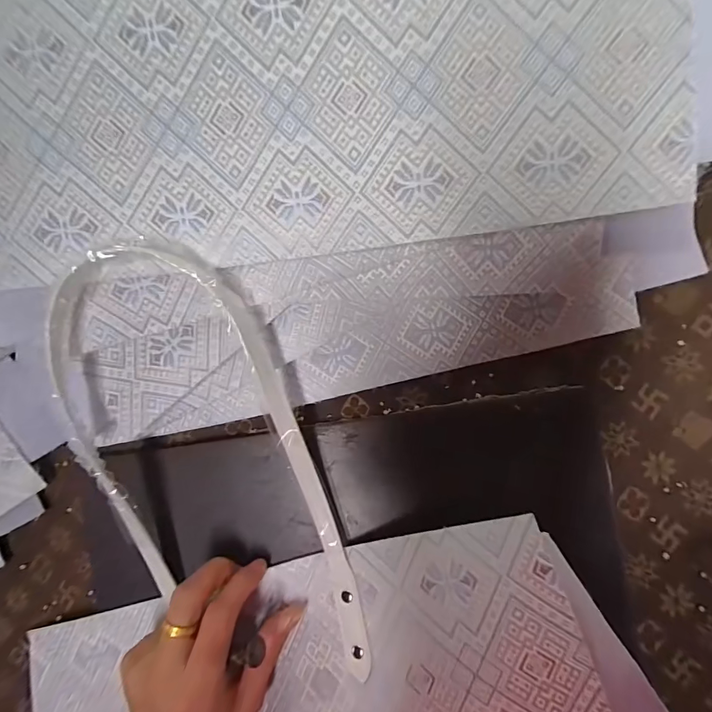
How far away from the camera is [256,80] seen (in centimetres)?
22.7

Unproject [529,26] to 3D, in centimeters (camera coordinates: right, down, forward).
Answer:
(9.1, -17.4, 20.8)

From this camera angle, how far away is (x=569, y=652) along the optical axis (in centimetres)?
22.7

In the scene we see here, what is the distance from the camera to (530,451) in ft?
0.916

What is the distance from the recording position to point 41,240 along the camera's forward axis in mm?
244

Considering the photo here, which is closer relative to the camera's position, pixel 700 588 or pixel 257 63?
pixel 257 63

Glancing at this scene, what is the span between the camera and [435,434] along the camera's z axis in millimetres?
300

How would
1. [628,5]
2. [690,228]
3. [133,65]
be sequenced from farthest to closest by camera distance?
[690,228]
[133,65]
[628,5]

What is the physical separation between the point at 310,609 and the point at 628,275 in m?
0.329

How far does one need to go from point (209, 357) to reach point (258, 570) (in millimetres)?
161

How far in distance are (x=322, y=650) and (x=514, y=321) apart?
274 millimetres

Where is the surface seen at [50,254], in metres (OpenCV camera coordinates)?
(-0.191, -0.064, 0.247)

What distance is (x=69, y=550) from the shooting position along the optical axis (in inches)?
12.86

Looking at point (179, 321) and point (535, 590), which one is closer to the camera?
point (535, 590)

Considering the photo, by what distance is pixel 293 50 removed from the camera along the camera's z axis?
223 mm

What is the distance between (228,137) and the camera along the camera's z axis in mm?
236

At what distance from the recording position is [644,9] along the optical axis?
0.200 metres

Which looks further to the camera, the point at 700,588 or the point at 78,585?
the point at 78,585

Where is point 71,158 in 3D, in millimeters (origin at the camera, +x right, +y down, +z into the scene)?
(-173, -120, 240)

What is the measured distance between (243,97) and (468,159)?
0.135m

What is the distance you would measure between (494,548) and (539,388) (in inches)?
4.53

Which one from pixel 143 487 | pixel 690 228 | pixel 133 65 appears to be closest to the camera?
pixel 133 65

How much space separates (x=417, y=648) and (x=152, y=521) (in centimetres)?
21.0
